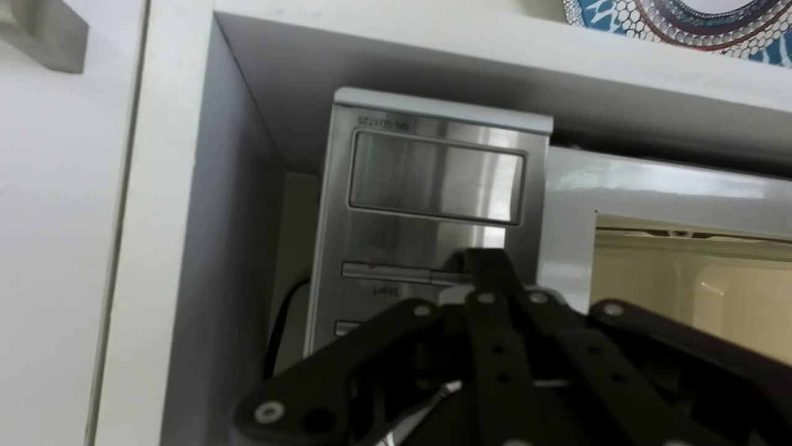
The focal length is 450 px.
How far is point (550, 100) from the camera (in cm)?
19.9
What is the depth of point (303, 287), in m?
0.51
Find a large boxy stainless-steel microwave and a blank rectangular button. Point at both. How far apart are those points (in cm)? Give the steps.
Large boxy stainless-steel microwave: at (710, 225), depth ≈ 23.6 cm
Blank rectangular button: at (353, 270), depth ≈ 16.4 cm
Difference in the image plane ≈ 17.9 cm
Depth difference = 23.6 − 16.4 = 7.2 cm
Distance = √(difference in the image plane² + depth difference²) = √(17.9² + 7.2²) = 19.3 cm
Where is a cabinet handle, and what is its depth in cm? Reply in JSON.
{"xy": [45, 30], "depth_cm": 12.3}
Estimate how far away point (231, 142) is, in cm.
20.1
